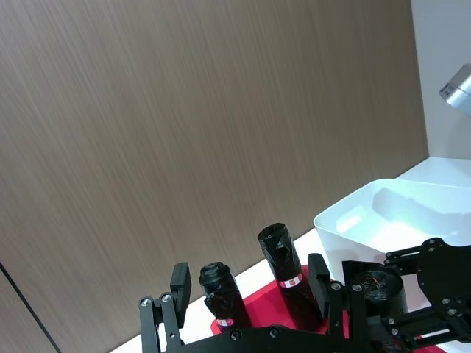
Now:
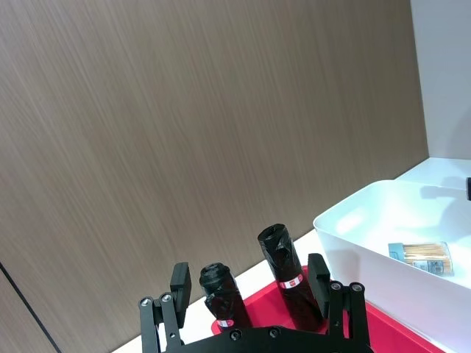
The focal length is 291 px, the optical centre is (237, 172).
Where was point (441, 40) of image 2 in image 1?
[441, 39]
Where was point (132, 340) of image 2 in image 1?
[131, 340]
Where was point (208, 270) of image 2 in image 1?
[208, 269]
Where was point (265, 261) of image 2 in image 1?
[265, 260]
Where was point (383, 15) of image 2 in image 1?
[383, 14]
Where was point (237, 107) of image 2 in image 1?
[237, 106]
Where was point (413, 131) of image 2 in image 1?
[413, 130]
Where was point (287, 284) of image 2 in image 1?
[287, 283]
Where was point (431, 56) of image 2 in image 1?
[431, 55]
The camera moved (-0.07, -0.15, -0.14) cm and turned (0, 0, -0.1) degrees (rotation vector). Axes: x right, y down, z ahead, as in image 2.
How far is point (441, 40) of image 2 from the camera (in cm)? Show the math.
Match in image 1: (441, 39)
Lens distortion: small
Corrected for the turn = (441, 39) rotated by (0, 0, 0.1) degrees = (441, 39)
Shift in y = 39 − 40 = -1 px, too small to triangulate
Depth ≈ 71.2 cm
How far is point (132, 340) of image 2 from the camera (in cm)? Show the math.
Match in image 1: (131, 340)
Lens distortion: small
Corrected for the turn = (131, 340) rotated by (0, 0, 0.1) degrees = (131, 340)
Shift in x = 131 − 132 = -1 px, too small to triangulate
Depth ≈ 52.8 cm
